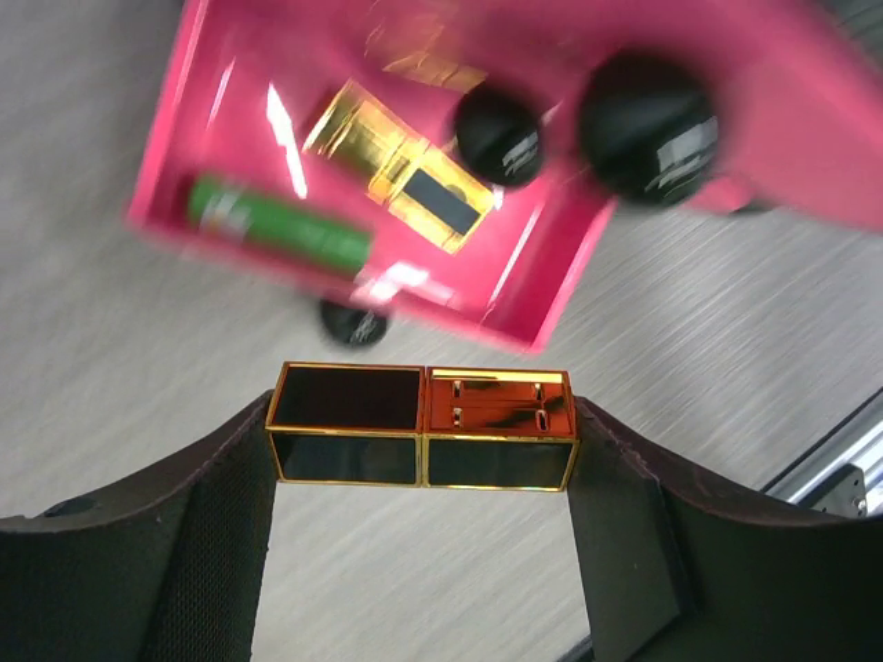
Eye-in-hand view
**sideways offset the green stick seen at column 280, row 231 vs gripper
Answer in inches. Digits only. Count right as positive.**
-2.2

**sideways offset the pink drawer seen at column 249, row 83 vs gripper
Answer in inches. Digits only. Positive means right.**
-2.6

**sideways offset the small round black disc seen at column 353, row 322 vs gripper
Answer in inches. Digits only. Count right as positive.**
-1.2

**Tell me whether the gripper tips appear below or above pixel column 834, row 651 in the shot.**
above

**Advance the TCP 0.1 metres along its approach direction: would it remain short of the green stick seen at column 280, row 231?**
no

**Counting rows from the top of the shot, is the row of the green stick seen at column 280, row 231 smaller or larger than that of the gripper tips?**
smaller

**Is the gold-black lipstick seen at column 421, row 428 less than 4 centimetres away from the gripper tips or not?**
yes

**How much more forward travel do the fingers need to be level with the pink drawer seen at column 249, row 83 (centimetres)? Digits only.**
11.7

